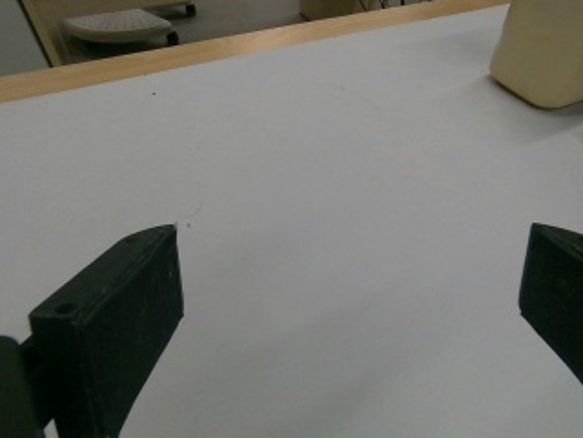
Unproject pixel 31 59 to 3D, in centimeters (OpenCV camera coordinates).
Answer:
(-75.6, -46.6, 118.3)

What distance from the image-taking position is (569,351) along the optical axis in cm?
8.0

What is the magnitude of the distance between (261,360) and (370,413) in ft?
0.175

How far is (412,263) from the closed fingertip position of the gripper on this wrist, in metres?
0.121

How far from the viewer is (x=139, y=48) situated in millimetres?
1693

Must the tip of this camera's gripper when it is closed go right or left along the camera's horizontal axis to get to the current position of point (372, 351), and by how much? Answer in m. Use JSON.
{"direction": "right", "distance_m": 0.023}

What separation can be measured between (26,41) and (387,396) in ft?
4.552

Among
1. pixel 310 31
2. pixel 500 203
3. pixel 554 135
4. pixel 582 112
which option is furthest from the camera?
pixel 310 31

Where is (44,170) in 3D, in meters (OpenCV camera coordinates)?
(-0.168, -0.033, 0.276)

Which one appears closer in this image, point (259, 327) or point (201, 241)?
point (259, 327)

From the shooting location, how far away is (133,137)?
301 mm

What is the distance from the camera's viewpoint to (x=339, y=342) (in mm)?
188

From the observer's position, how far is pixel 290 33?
47.1 centimetres

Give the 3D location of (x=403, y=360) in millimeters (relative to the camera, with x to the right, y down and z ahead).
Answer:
(52, 66, 181)

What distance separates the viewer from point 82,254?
0.742 ft

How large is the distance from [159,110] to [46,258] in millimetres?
153

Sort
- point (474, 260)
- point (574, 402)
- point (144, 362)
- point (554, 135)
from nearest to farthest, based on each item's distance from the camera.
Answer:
point (144, 362) < point (574, 402) < point (474, 260) < point (554, 135)

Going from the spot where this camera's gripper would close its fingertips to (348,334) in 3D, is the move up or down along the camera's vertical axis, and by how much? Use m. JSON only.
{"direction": "down", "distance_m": 0.049}

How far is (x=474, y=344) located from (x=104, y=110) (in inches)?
12.38

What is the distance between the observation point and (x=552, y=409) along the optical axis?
164 mm

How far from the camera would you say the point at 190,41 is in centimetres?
176.6

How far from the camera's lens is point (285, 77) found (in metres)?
0.366

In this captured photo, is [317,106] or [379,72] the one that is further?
[379,72]

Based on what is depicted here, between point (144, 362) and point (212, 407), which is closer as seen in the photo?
point (144, 362)

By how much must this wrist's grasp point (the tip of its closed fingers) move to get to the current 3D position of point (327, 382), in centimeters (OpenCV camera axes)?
(0.1, 6.5, 6.2)

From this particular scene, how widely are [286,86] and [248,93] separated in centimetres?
3.6

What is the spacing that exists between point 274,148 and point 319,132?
0.041 m
